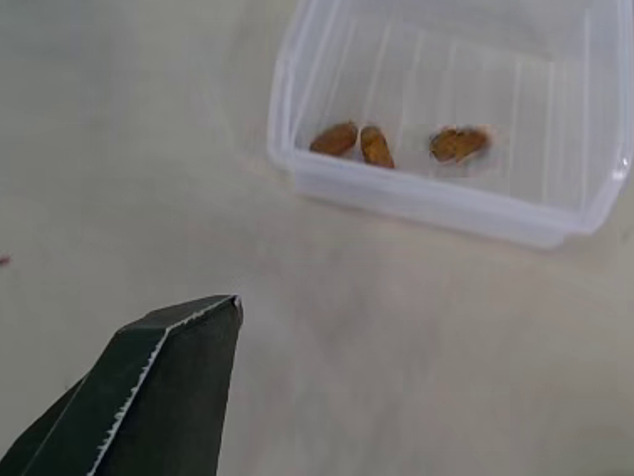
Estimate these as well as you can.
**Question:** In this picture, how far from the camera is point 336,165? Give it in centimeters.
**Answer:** Around 20.6 centimeters

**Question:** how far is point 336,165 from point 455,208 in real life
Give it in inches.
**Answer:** Around 1.6 inches

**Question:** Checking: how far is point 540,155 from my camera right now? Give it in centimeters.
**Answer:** Around 23.9 centimeters

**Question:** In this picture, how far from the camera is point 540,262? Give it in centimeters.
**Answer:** Around 21.7 centimeters

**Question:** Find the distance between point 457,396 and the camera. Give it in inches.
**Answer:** Around 7.6 inches

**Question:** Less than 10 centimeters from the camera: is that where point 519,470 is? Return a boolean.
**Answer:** False

